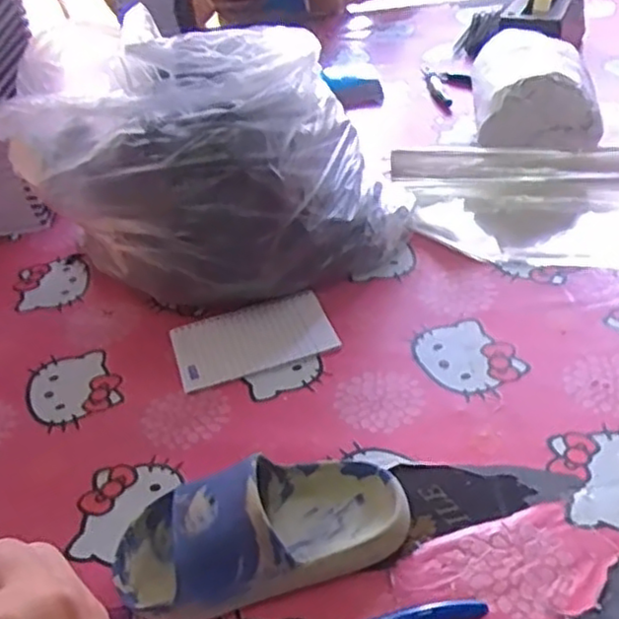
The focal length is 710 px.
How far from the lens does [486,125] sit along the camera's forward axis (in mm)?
724

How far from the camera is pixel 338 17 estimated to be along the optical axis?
4.153 feet

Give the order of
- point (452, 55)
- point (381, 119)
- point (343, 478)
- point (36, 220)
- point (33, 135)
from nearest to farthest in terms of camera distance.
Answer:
point (343, 478) → point (33, 135) → point (36, 220) → point (381, 119) → point (452, 55)

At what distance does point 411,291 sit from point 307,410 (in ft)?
0.53

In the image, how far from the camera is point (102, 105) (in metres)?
0.55

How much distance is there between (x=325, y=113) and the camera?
63.5 centimetres

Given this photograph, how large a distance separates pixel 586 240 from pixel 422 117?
0.943 feet

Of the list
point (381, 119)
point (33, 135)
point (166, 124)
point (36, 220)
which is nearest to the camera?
point (166, 124)

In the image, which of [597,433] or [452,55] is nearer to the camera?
[597,433]

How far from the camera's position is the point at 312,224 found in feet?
1.97

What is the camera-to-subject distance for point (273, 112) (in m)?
0.58

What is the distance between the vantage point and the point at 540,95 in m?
0.70

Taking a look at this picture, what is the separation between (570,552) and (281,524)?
17.5 cm

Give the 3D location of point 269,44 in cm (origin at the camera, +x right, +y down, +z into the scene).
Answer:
(-3.3, -21.6, 57.8)

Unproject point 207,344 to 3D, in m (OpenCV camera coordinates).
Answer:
(-0.087, 0.030, 0.608)

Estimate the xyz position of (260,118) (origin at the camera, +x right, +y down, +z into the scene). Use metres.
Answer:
(-0.040, -0.155, 0.576)

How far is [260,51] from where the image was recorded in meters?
0.56

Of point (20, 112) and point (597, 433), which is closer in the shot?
point (597, 433)

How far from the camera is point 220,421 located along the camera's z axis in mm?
545

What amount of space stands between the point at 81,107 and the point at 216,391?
0.820 feet

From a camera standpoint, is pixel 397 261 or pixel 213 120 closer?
pixel 213 120

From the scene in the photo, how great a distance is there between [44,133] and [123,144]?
9.9 centimetres

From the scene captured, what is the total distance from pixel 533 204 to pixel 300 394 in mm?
379
